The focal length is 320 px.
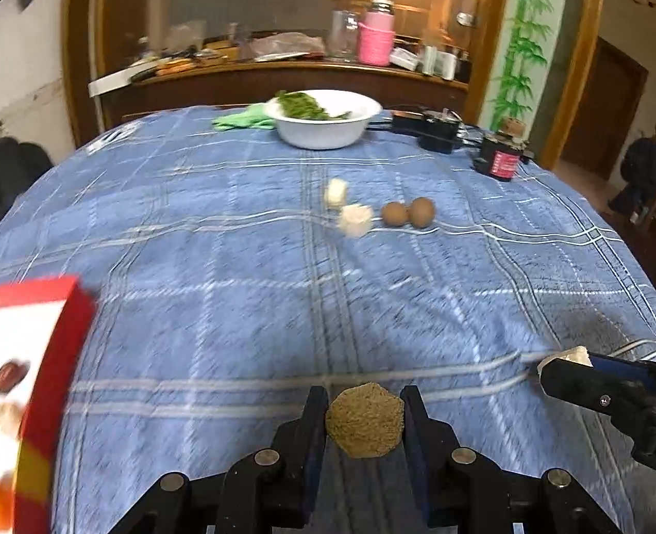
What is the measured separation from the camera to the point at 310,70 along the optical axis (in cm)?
66.8

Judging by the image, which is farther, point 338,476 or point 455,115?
point 455,115

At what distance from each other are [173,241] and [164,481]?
0.671 ft

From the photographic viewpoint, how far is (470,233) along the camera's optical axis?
0.850 feet

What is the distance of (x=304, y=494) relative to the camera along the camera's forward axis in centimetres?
6.2

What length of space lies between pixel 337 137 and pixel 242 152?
0.120m

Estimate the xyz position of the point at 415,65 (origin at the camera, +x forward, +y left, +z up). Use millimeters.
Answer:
(661, -200, 518)

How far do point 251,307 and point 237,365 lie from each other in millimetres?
40

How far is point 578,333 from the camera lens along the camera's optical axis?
0.176m

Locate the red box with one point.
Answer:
[54,342]

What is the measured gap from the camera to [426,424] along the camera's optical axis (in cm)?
8.4

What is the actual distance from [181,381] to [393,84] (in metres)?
0.759

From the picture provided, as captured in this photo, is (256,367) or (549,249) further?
(549,249)

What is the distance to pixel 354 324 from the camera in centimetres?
17.9

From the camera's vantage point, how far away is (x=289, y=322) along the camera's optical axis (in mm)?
178

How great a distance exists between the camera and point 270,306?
18.7 cm

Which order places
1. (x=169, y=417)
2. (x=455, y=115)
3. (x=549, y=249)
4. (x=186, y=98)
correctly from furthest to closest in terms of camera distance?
(x=186, y=98)
(x=455, y=115)
(x=549, y=249)
(x=169, y=417)

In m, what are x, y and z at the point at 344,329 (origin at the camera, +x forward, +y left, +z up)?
(0.176, -0.009, -0.035)
